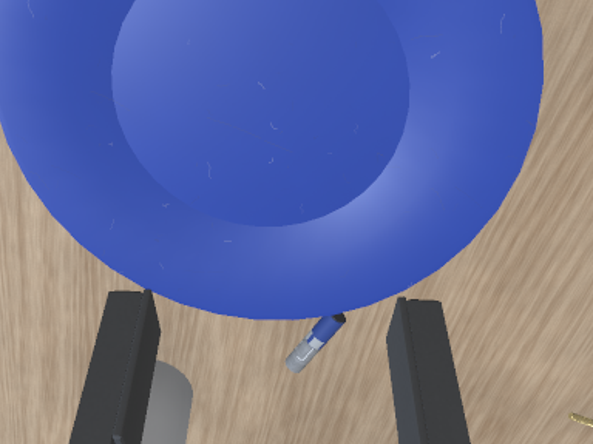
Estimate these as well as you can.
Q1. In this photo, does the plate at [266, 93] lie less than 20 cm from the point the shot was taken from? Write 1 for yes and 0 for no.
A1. 0

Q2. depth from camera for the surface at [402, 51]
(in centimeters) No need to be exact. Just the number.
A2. 23

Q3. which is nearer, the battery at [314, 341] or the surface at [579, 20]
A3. surface at [579, 20]

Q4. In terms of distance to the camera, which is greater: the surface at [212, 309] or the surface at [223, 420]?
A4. surface at [223, 420]

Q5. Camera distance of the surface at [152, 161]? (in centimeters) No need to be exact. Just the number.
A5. 26

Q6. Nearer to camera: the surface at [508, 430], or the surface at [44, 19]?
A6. surface at [44, 19]

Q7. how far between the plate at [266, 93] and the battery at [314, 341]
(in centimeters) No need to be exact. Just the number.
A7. 13

